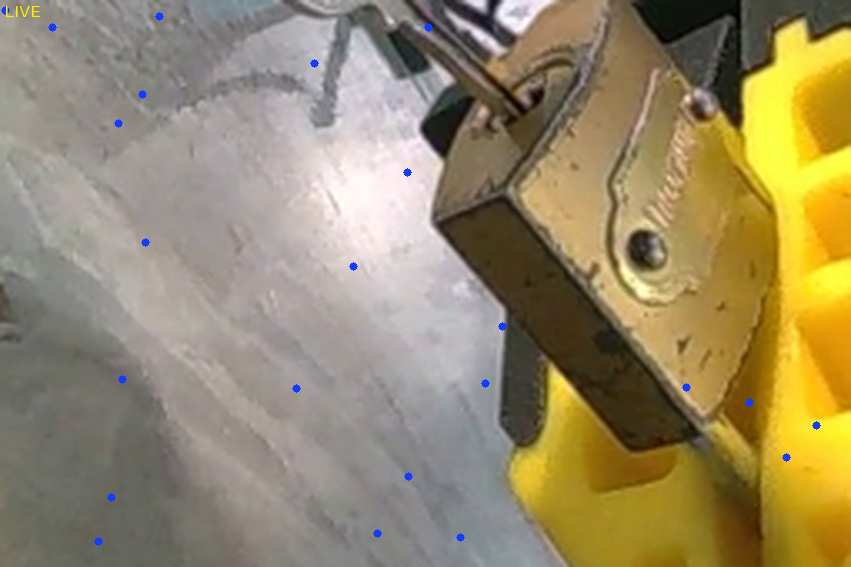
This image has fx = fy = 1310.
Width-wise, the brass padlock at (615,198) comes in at 3.2 cm.
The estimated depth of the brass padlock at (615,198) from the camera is 10.0 cm.
